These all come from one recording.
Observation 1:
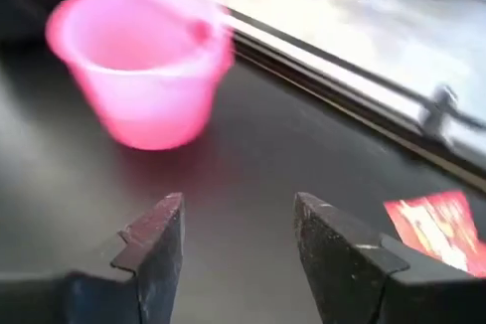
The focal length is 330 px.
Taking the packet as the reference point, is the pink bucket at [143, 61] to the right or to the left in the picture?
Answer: Left.
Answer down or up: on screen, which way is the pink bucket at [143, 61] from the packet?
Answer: Up.
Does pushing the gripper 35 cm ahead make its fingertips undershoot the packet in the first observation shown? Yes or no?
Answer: No.
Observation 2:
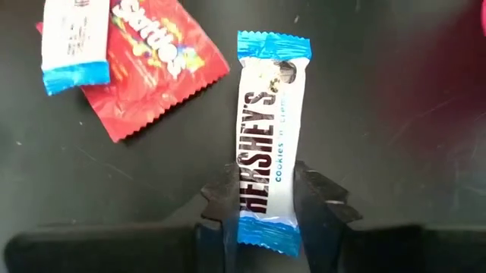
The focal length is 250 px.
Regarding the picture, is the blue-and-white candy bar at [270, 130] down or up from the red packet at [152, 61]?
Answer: Down.
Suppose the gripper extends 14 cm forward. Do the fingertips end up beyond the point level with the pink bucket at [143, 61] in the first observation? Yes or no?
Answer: No.
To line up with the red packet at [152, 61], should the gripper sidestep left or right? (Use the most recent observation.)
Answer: Left.
